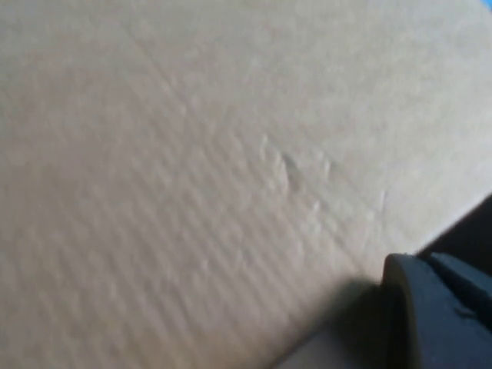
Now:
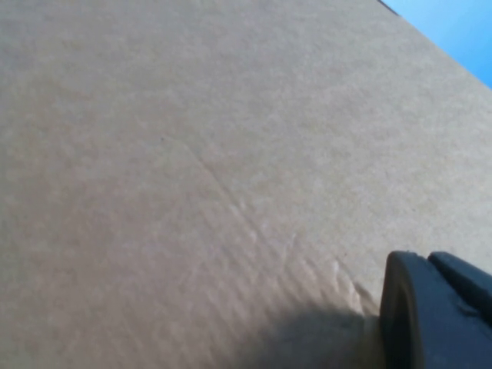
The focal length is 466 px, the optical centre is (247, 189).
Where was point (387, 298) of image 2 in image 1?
on the gripper
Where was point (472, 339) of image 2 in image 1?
on the gripper
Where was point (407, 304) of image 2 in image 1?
on the gripper
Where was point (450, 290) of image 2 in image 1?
on the gripper
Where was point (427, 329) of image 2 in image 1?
on the gripper
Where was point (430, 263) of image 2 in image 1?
on the gripper
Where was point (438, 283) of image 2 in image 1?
on the gripper
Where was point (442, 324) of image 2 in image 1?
on the gripper
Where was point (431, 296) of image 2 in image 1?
on the gripper
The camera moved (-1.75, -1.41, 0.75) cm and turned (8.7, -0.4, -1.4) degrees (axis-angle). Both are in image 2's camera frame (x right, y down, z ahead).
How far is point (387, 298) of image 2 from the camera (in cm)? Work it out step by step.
In image 1: it moves with the camera, so can't triangulate
Depth by eye ≈ 11.4 cm
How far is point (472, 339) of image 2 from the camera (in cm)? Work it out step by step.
In image 1: it moves with the camera, so can't triangulate
Depth by eye ≈ 8.0 cm
